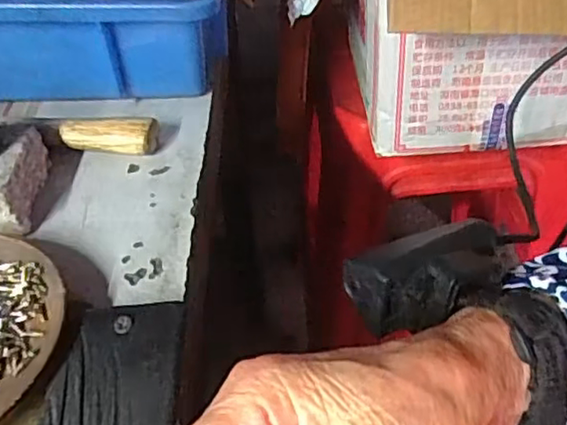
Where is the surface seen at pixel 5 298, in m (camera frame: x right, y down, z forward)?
(-0.120, 0.036, 0.286)

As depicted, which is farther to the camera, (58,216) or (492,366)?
(58,216)

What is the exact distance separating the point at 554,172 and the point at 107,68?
49.4cm

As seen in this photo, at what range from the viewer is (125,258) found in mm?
318

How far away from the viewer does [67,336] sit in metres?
0.271

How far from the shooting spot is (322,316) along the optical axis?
104.9 cm

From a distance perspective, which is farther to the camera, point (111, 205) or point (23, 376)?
point (111, 205)

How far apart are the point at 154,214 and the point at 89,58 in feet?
0.414

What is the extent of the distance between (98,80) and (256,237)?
77.6cm

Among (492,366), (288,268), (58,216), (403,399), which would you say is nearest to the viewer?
(403,399)

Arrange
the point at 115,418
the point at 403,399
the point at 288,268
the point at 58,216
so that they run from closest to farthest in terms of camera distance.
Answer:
the point at 403,399 → the point at 115,418 → the point at 58,216 → the point at 288,268

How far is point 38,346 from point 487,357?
0.178m

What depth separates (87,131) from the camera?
14.59 inches

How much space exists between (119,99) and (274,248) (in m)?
0.780

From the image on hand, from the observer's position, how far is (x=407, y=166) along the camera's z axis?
65.3cm

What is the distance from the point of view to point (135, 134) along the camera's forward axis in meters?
0.367

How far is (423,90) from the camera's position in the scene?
52.4 centimetres

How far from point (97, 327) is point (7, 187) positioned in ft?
0.315

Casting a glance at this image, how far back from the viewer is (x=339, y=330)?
1.034 m

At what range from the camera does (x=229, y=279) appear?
1.048 m

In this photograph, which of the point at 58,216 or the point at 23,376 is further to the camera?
the point at 58,216

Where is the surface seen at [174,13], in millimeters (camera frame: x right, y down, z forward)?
(-63, -116, 358)

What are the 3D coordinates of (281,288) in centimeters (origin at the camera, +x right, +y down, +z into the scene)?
(-0.2, 12.7, 108.2)
